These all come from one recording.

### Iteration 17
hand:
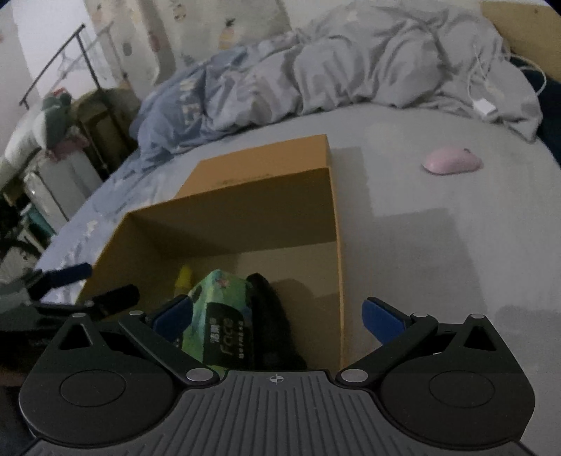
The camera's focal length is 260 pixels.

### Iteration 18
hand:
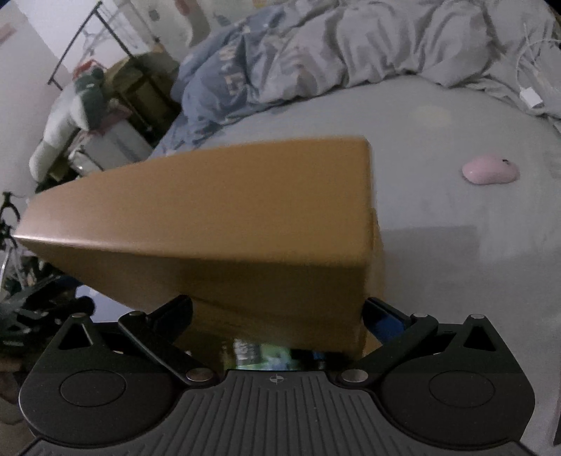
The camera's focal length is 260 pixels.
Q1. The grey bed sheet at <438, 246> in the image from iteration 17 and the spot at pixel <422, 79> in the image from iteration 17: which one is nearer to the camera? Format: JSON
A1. {"answer": "grey bed sheet at <438, 246> in the image from iteration 17"}

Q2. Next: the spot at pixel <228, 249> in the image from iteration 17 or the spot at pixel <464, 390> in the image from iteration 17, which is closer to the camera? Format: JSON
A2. {"answer": "spot at pixel <464, 390> in the image from iteration 17"}

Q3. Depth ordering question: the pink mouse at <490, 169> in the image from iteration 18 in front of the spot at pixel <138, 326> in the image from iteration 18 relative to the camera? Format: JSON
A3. {"answer": false}

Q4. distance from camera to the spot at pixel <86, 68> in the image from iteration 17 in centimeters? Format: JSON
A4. {"answer_cm": 110.9}

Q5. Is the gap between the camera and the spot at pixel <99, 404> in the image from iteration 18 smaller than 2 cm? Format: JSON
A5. {"answer": false}

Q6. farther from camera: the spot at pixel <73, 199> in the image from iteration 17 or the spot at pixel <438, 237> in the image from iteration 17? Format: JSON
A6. {"answer": "spot at pixel <73, 199> in the image from iteration 17"}

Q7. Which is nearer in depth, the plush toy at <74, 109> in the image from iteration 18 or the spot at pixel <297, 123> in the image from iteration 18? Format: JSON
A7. {"answer": "spot at pixel <297, 123> in the image from iteration 18"}

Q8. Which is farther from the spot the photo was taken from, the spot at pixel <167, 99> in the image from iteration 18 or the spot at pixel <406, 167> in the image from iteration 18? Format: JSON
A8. {"answer": "spot at pixel <167, 99> in the image from iteration 18"}

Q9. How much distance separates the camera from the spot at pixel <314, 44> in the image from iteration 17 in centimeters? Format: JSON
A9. {"answer_cm": 73.1}

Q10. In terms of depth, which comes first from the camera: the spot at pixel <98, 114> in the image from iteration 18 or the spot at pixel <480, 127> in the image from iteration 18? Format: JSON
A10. {"answer": "spot at pixel <480, 127> in the image from iteration 18"}

